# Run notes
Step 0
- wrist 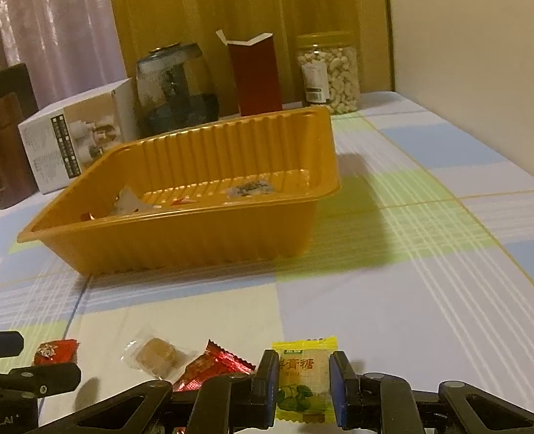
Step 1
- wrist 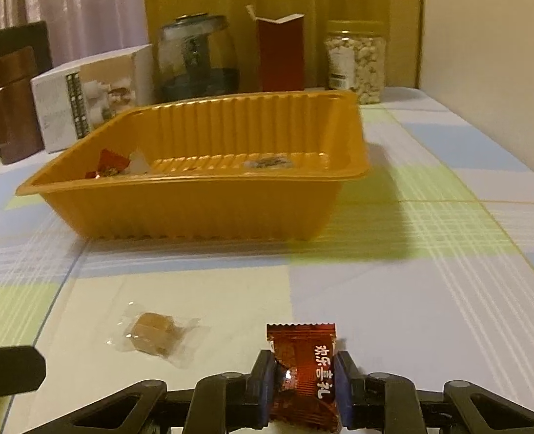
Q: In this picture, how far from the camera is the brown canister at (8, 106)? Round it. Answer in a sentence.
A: It's 51 cm away.
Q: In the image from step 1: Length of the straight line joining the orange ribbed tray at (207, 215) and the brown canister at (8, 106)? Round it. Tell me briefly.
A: About 53 cm apart.
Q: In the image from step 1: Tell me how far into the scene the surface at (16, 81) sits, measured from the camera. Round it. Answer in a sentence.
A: I'd say 50 cm.
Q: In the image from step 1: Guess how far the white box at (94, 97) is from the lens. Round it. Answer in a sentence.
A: It's roughly 51 cm from the lens.
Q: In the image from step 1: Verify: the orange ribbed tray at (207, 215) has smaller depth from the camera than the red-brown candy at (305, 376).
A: No
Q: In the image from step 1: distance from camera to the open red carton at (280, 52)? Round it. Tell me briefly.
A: 51 cm.
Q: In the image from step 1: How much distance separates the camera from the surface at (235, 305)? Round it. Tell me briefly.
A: 22 cm.
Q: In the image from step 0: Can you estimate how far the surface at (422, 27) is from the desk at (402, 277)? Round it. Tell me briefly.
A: Around 49 cm.
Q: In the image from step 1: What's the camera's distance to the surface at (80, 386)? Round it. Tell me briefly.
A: 17 cm, roughly.
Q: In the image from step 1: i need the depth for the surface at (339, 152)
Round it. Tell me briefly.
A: Maybe 31 cm.
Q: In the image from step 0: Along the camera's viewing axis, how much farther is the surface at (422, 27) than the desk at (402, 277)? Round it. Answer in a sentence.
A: Depth difference is 28 cm.
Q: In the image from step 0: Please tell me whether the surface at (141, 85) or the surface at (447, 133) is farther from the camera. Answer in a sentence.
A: The surface at (141, 85) is more distant.
